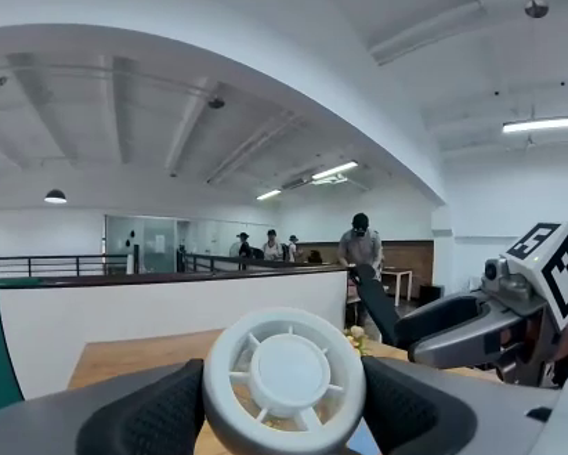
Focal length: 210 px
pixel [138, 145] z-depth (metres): 4.36
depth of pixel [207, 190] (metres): 6.04
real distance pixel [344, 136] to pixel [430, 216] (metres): 3.32
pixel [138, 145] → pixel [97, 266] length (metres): 3.20
